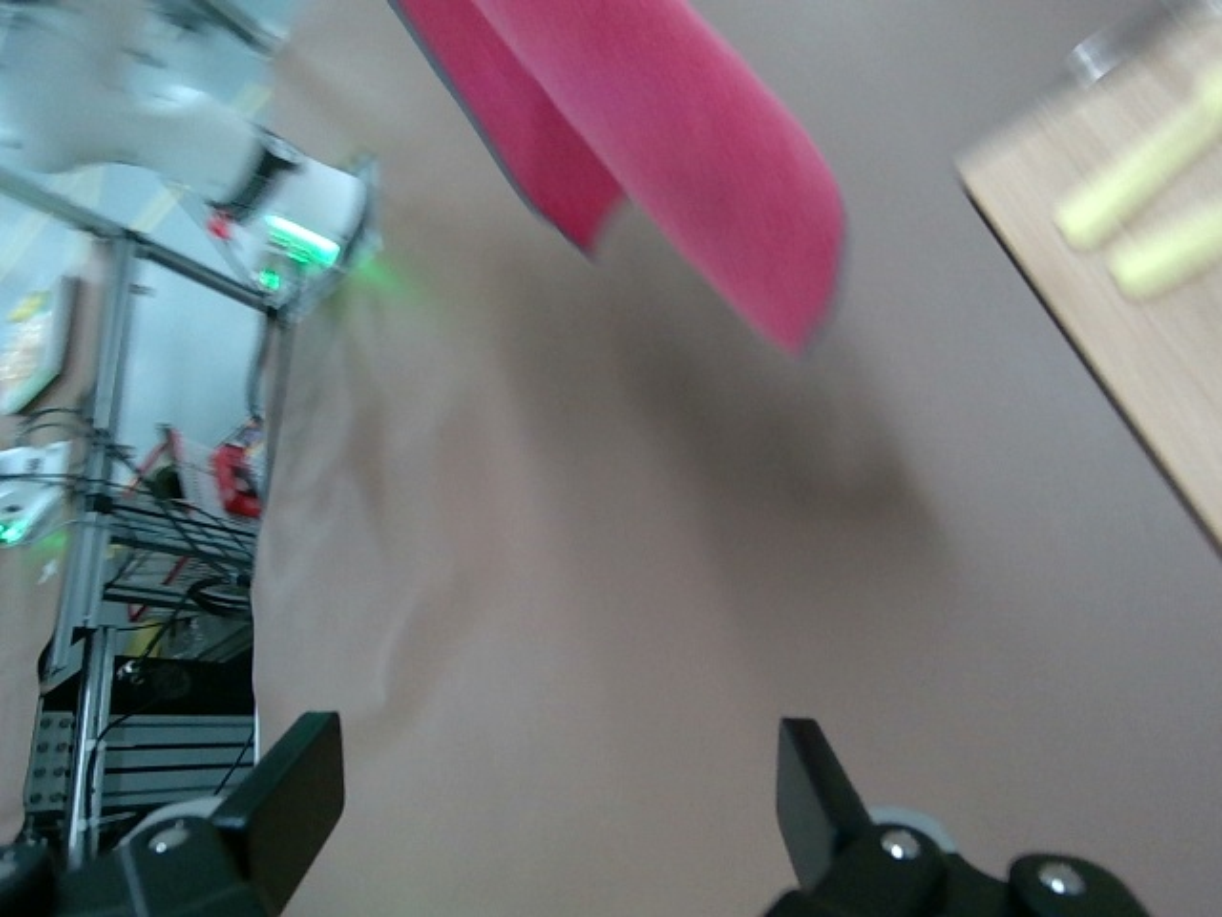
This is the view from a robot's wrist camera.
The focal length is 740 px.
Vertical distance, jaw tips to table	34.6 centimetres.
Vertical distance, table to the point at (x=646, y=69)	29.5 centimetres.
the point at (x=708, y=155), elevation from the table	26.9 centimetres.
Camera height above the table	48.3 centimetres.
